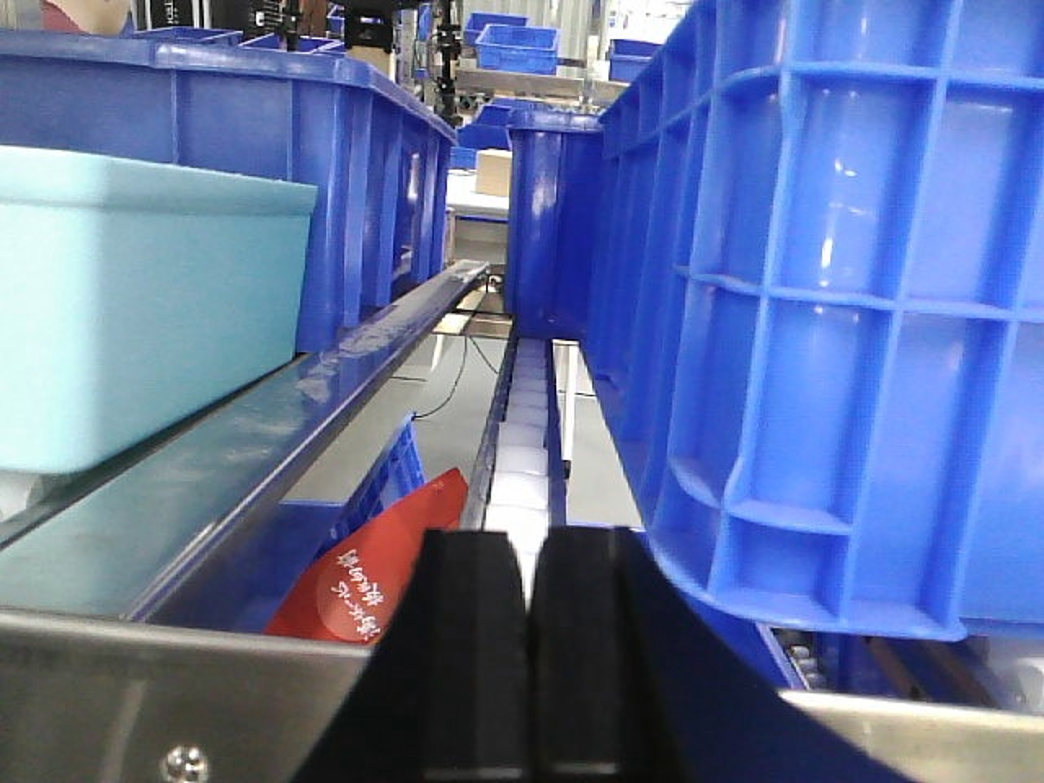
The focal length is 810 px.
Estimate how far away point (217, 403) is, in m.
0.372
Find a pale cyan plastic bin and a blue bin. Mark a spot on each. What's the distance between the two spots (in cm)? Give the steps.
Pale cyan plastic bin: pixel (150, 292), depth ≈ 29.5 cm
Blue bin: pixel (240, 110), depth ≈ 45.1 cm
Difference across the image ≈ 11.7 cm
Depth difference = 45.1 - 29.5 = 15.6 cm
Total distance = √(difference across the image² + depth difference²) = √(11.7² + 15.6²) = 19.5 cm
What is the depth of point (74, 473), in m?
0.266
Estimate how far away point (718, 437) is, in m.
0.211
